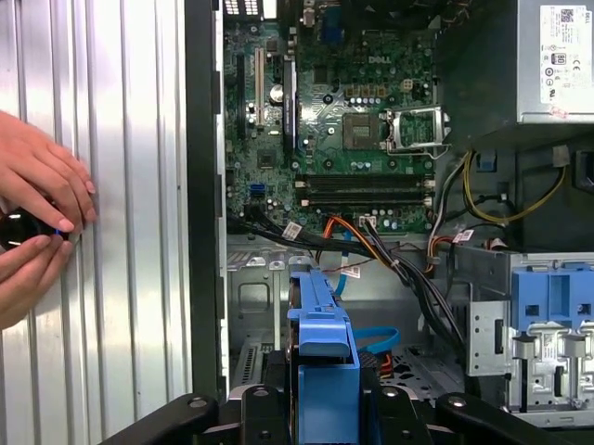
Compute the depth of the spot at <581, 170> in camera coordinates. Round it.
Answer:
12 in
Give the depth of the spot at <178, 347> relative to the camera. Round it.
Answer:
17 in
Compute the norm of the vector from the spot at <316, 233> to the spot at <221, 128>. Round it.
Answer:
7 in
Taking the spot at <221, 128> as the reference, how far behind it is the spot at <401, 75> in depth? Round it.
Answer:
6 in
What distance is the spot at <324, 207> from the camera at? Round it.
Answer:
17 in
Depth of the spot at <556, 82> from the viewer? Round it.
Answer:
12 in
